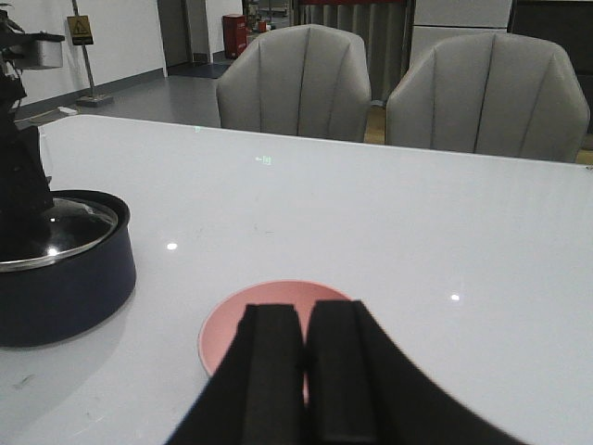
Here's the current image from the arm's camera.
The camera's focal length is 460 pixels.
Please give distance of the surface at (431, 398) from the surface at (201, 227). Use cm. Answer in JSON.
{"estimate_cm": 56}
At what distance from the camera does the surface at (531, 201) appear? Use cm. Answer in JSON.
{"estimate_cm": 68}
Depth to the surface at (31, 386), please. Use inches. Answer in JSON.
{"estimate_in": 15}
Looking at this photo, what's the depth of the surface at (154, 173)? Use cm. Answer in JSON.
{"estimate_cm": 79}
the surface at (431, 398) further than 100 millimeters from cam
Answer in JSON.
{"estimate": false}
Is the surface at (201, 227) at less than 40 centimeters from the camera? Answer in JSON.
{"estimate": false}
